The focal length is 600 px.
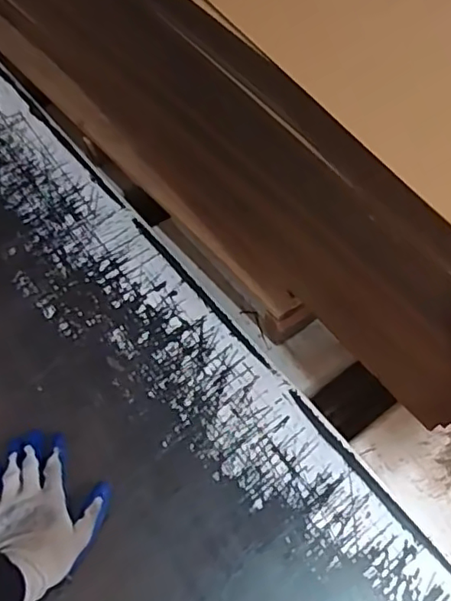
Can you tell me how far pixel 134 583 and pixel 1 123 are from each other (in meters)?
0.648

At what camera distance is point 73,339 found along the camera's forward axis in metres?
0.731

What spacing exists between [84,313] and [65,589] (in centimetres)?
29.7

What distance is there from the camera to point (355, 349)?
0.708 m

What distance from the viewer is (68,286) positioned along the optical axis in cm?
76.7

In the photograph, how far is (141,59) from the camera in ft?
2.590

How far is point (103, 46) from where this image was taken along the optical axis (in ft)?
2.690

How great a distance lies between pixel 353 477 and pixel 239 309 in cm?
26.5

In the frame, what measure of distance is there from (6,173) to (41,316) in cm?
23.8

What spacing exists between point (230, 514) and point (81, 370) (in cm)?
23.3

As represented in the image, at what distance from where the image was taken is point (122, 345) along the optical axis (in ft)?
2.381

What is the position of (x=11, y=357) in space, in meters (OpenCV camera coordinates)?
(-0.238, 0.062, 0.723)

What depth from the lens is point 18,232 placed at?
2.652 feet

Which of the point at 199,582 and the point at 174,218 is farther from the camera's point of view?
the point at 174,218

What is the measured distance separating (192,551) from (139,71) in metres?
0.594

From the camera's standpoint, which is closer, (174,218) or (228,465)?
(228,465)

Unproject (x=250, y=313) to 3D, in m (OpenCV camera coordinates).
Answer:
(0.037, 0.014, 0.795)

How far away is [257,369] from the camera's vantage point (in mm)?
703

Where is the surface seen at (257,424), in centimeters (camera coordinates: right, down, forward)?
(3.9, 13.6, 67.2)

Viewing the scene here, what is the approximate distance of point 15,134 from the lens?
0.884m
